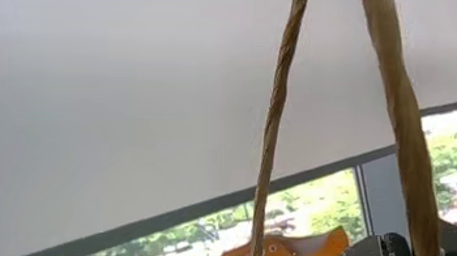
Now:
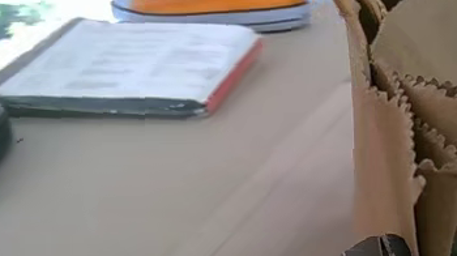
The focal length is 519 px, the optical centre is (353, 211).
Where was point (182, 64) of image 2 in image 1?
out of view
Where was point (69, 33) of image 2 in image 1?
out of view
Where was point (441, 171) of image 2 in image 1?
moved
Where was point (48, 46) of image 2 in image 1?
out of view
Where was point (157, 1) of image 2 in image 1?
out of view
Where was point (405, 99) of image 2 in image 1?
moved
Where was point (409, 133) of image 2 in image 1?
moved
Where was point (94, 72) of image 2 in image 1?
out of view
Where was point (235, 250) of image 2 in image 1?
out of view
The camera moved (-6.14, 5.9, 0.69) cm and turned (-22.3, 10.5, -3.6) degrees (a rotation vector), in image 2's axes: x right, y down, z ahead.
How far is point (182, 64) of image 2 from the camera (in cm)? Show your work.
In image 1: out of view, so can't triangulate
Depth by eye ~ 46.8 cm
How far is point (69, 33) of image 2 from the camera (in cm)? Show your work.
In image 1: out of view, so can't triangulate
Depth by eye ~ 52.1 cm
